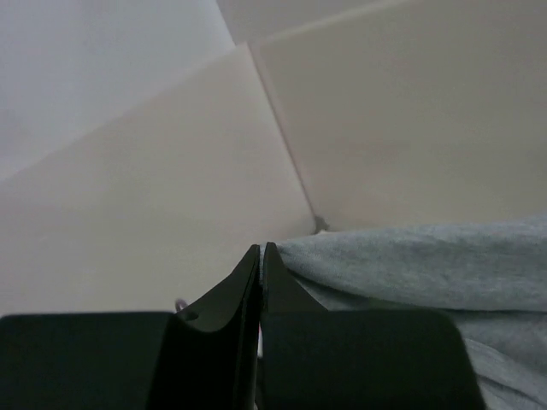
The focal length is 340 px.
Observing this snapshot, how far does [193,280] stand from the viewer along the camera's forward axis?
32.42 inches

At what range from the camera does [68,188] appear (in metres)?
0.602

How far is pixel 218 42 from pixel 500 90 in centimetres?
56.7

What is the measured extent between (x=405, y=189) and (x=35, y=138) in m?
0.697

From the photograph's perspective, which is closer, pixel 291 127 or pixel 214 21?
pixel 214 21

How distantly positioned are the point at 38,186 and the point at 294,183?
25.15 inches

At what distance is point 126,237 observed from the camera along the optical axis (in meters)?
0.693

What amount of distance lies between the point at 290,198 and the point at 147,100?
48.9cm

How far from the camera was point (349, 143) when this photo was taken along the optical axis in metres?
0.744

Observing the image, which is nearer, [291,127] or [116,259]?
[116,259]

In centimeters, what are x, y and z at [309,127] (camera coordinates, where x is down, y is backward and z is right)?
(-19.2, -80.2, 8.3)

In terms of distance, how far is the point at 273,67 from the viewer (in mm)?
761

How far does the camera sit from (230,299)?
8.7 cm

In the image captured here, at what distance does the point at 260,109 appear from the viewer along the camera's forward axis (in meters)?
0.871

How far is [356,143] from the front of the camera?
727 mm

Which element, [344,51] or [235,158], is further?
[235,158]

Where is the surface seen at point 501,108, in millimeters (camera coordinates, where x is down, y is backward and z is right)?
(-146, -485, 331)

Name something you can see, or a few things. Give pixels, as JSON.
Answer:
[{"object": "grey clothes", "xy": [410, 266]}]
